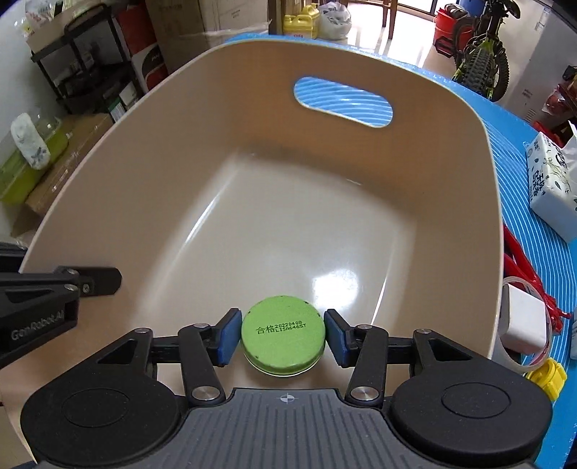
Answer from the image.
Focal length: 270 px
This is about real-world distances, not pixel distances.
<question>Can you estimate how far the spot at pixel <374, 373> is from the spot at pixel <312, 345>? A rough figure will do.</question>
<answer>66 mm</answer>
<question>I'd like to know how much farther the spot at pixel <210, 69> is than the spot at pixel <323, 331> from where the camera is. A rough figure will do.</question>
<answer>32 mm</answer>
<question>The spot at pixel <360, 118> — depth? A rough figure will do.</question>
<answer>284 mm</answer>
